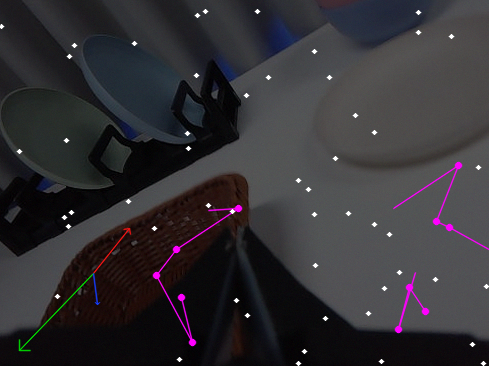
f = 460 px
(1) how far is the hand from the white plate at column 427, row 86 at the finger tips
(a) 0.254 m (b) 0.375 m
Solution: b
